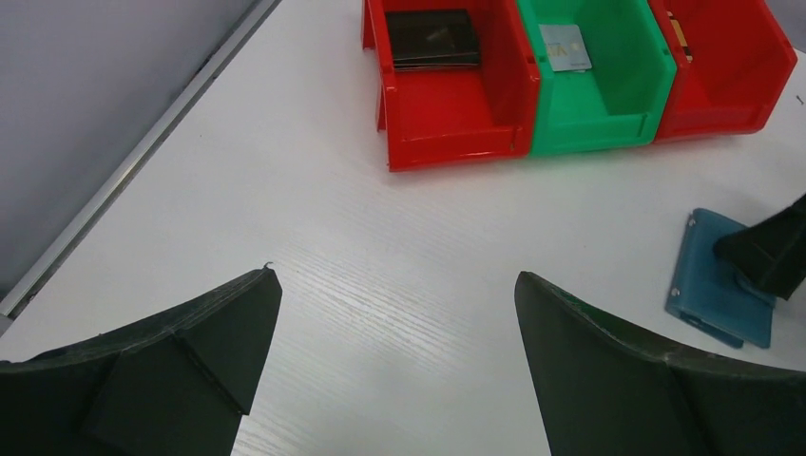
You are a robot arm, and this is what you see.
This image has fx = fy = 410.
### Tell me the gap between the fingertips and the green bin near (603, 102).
Approximately 354 millimetres.

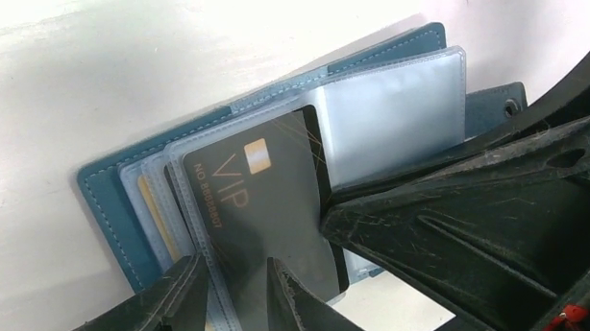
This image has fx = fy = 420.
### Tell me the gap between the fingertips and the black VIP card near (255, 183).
Approximately 31 millimetres.

